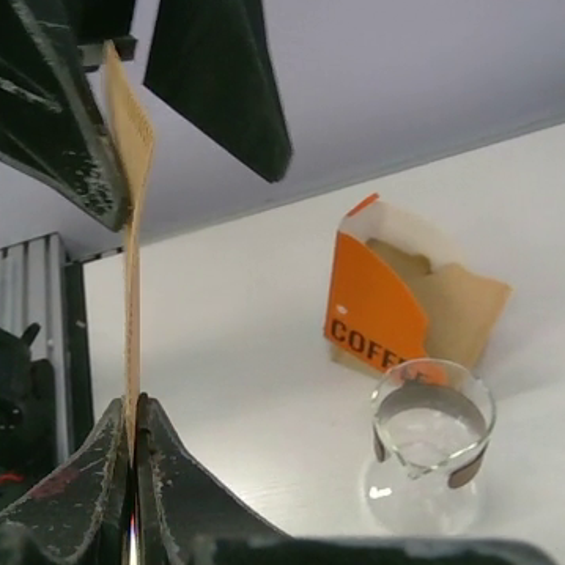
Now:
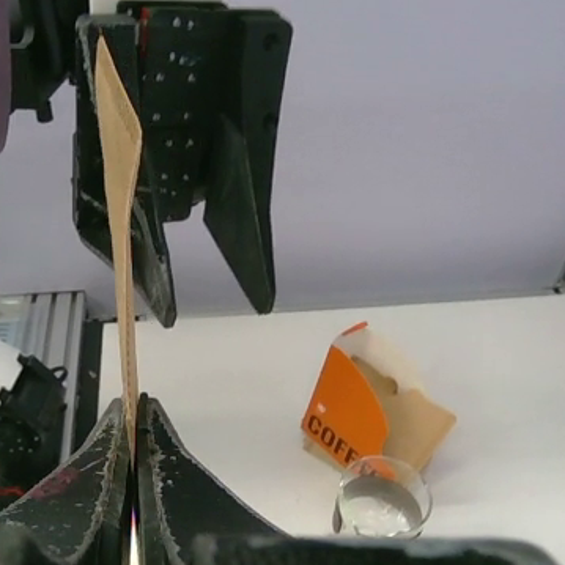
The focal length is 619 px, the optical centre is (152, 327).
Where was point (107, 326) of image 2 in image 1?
[88, 266]
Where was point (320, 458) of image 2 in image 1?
[352, 368]
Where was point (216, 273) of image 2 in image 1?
[199, 177]
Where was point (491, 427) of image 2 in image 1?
[557, 287]
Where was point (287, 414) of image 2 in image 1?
[306, 323]
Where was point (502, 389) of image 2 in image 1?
[563, 238]
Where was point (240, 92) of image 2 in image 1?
moved
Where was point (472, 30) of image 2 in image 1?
out of view
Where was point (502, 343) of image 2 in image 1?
[555, 183]
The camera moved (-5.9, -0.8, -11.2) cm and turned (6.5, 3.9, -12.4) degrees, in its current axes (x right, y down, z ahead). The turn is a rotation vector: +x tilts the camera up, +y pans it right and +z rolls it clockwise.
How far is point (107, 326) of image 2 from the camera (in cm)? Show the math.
Match in image 1: (88, 266)
Lens distortion: small
With the camera's turn undone = (88, 266) rotated by (-6.5, -3.9, 12.4) degrees = (53, 319)
Parallax in x = 53 - 107 = -54 px
Pixels from centre = 53 - 152 = -99 px
Depth = (focal length · move right - pixels from centre · move ahead) / parallax = (619 · (-5.9) - (-99) · (-11.2)) / (-54) = (-3652.1 - 1108.8) / (-54) = -4760.9 / (-54) = 88.2 cm
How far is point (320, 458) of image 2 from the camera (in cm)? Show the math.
Match in image 1: (352, 368)
Lens distortion: small
With the camera's turn undone = (352, 368) rotated by (-6.5, -3.9, 12.4) degrees = (289, 475)
Parallax in x = 289 - 320 = -31 px
Pixels from centre = 289 - 152 = 137 px
Depth = (focal length · move right - pixels from centre · move ahead) / parallax = (619 · (-5.9) - 137 · (-11.2)) / (-31) = (-3652.1 - (-1534.4)) / (-31) = -2117.7 / (-31) = 68.3 cm
